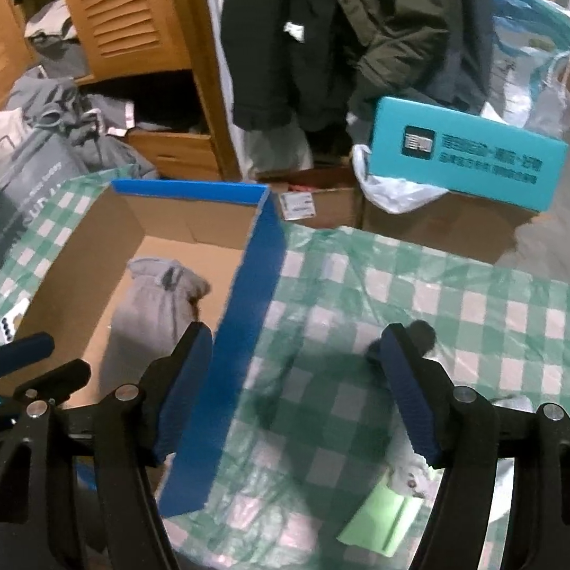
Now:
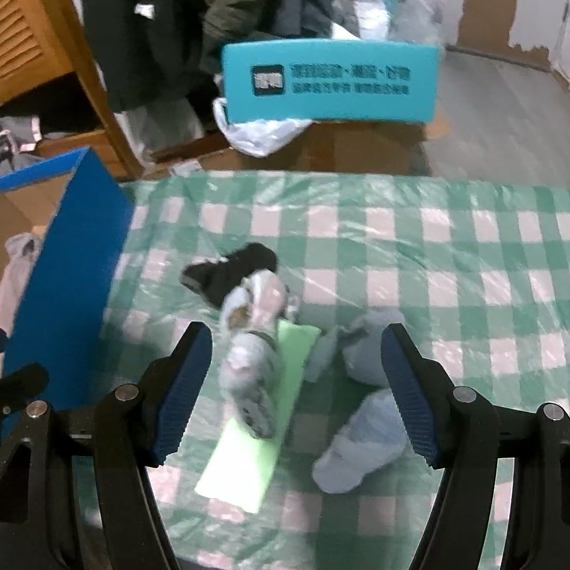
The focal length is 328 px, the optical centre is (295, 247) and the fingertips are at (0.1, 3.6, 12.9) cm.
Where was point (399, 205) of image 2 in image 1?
[532, 303]
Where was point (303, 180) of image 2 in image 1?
[462, 265]
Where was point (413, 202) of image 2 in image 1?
[543, 301]
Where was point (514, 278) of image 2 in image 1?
out of view
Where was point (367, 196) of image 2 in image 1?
[509, 290]
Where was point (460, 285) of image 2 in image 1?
[564, 377]
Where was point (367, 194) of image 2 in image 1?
[510, 288]
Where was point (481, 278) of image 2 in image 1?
out of view
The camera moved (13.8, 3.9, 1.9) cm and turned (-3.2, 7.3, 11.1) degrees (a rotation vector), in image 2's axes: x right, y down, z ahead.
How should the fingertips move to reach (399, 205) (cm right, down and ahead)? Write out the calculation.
In image 1: (532, 303)
Lens distortion: too large to triangulate
Depth ≈ 32.6 cm
Right of the camera ≈ 10.7 cm
Down from the camera ≈ -4.3 cm
From the fingertips = (right, down, depth) − fingertips = (10.7, -4.3, 32.6) − (0.1, 3.6, 12.9) = (10.6, -7.9, 19.7) cm
If I closed now, would that point be between the fingertips? no
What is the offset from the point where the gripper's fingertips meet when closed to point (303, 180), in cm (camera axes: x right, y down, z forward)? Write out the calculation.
In image 1: (462, 265)
Lens distortion: too large to triangulate
Depth ≈ 34.6 cm
Right of the camera = (x − centre x) × depth / focal length = (303 − 295) × 34.6 / 328 = 0.8 cm
Down from the camera = (y − centre y) × depth / focal length = (180 − 247) × 34.6 / 328 = -7.1 cm
From the fingertips = (right, down, depth) − fingertips = (0.8, -7.1, 34.6) − (0.1, 3.6, 12.9) = (0.7, -10.7, 21.7) cm
If I closed now, would that point be between the fingertips? no
